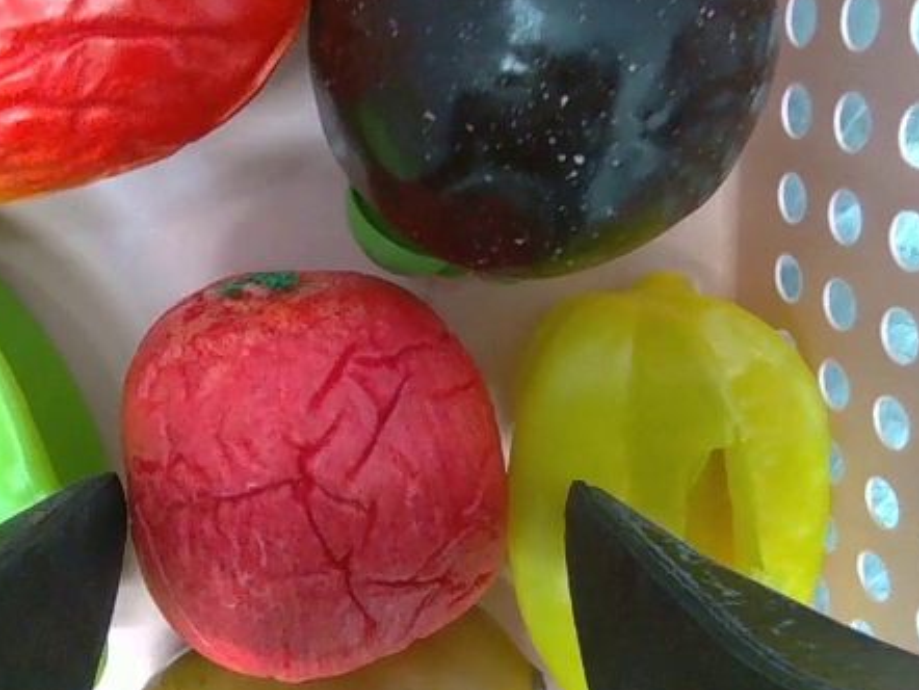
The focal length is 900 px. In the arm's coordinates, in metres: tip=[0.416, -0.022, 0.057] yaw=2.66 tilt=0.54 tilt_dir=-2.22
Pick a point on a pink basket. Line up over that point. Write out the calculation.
Pink basket: pixel (917, 227)
Spot straight below the gripper: (343, 499)
Gap right in the image ≈ 0.080 m
Gap up in the image ≈ 0.048 m
Image right, in the arm's axes = (cos(yaw), sin(yaw)) = (cos(2.66), sin(2.66)) = (-0.886, 0.463)
Image up, in the arm's axes = (-sin(yaw), cos(yaw)) = (-0.463, -0.886)
Move = gap right · image right + gap up · image up = 0.080 · (-0.886, 0.463) + 0.048 · (-0.463, -0.886) = (-0.093, -0.005) m
New position = tip + move = (0.416, -0.022) + (-0.093, -0.005) = (0.323, -0.027) m
Distance to move = √((-0.093)² + (-0.005)²) = 0.093 m
Lined up before moving (within 0.02 m)? 0.093 ≥ 0.02, so no
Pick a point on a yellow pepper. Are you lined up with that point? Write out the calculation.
Yellow pepper: pixel (672, 414)
Spot straight below the gripper: (343, 499)
Gap right in the image ≈ 0.051 m
Gap up in the image ≈ 0.017 m
Image right, in the arm's axes = (cos(yaw), sin(yaw)) = (cos(2.66), sin(2.66)) = (-0.886, 0.463)
Image up, in the arm's axes = (-sin(yaw), cos(yaw)) = (-0.463, -0.886)
Move = gap right · image right + gap up · image up = 0.051 · (-0.886, 0.463) + 0.017 · (-0.463, -0.886) = (-0.053, 0.009) m
New position = tip + move = (0.416, -0.022) + (-0.053, 0.009) = (0.363, -0.013) m
Distance to move = √((-0.053)² + 0.009²) = 0.054 m
Lined up (within 0.02 m)? 0.054 ≥ 0.02, so no
